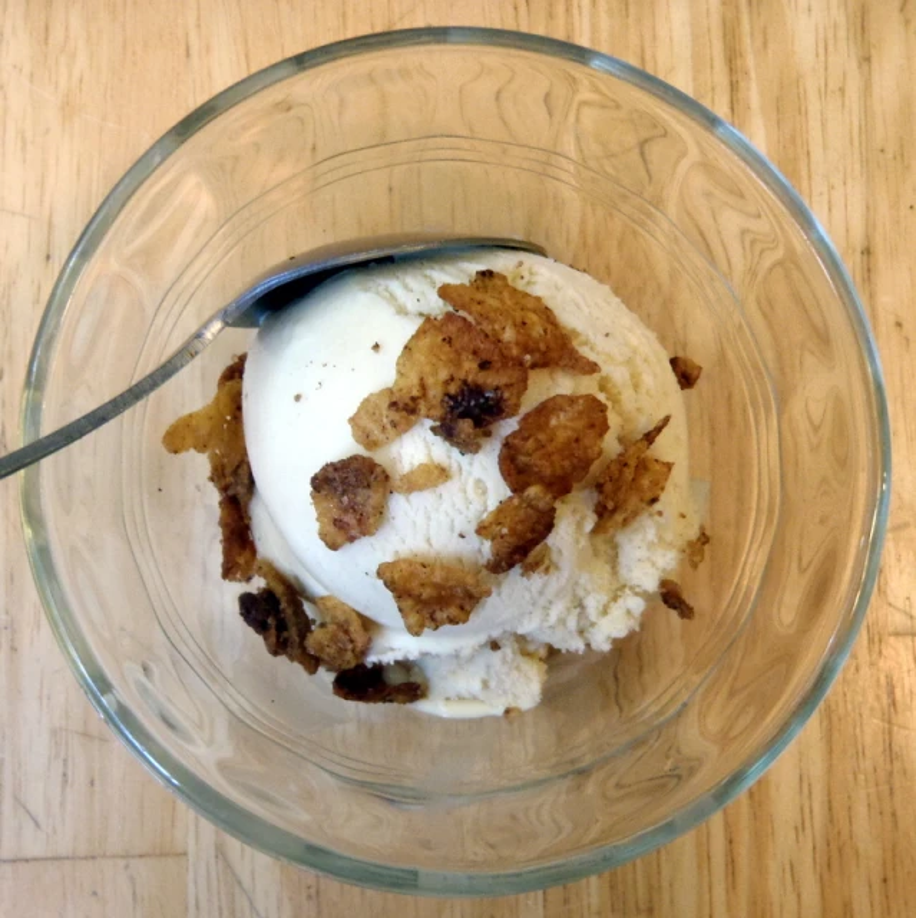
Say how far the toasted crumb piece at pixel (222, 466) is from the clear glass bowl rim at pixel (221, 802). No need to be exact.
My estimate is 0.05 meters.

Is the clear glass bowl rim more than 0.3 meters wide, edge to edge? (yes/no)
No

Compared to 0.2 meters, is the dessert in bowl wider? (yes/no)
No

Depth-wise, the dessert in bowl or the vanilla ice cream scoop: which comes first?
The vanilla ice cream scoop is in front.

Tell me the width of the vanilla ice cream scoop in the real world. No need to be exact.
0.07 meters wide.

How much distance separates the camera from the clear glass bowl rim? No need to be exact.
0.18 meters, roughly.

